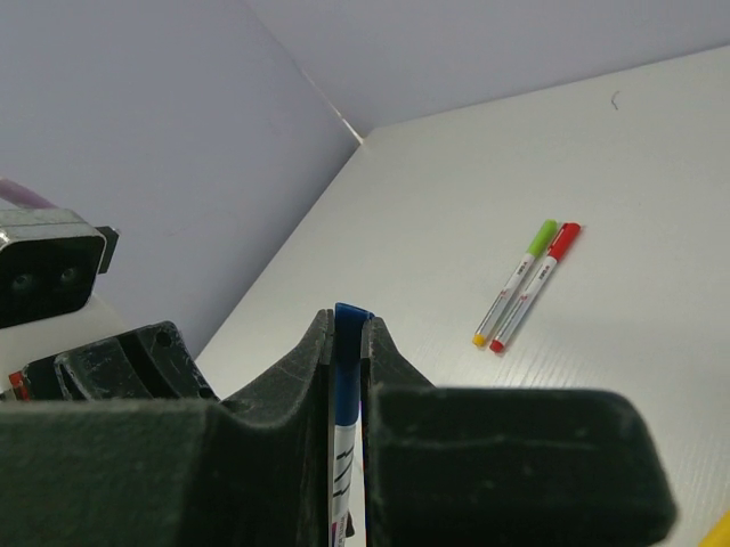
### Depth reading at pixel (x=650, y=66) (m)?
0.492 metres

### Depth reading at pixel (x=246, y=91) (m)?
0.775 metres

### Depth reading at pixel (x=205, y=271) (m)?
0.757 metres

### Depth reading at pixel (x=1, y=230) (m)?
0.162 metres

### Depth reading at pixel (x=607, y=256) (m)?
0.371 metres

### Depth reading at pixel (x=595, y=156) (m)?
0.455 metres

